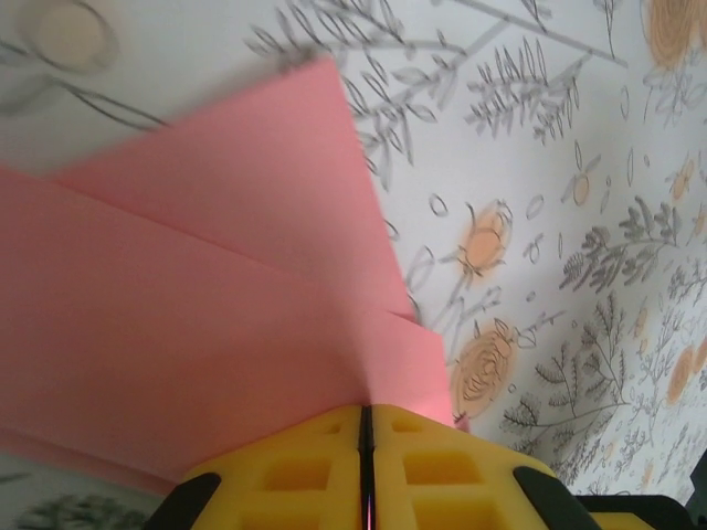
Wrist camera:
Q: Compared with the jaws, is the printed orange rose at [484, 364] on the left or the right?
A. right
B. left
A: A. right
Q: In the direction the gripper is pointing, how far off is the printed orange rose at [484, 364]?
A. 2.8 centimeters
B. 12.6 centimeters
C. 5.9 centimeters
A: A. 2.8 centimeters
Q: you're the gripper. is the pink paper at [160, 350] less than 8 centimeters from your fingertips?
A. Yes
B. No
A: A. Yes
